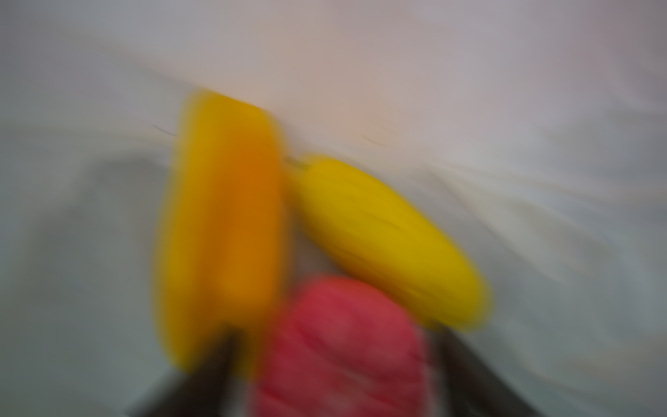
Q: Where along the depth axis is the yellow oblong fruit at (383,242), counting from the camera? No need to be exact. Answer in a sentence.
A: Its depth is about 114 mm.
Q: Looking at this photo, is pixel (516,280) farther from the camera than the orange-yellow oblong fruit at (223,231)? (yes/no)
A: yes
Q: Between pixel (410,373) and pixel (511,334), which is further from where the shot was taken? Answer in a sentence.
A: The more distant is pixel (511,334).
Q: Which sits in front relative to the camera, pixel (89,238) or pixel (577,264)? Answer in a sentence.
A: Pixel (89,238) sits closer.
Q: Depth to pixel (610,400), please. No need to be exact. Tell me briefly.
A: Around 136 mm.
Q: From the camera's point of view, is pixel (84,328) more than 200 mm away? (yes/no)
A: no
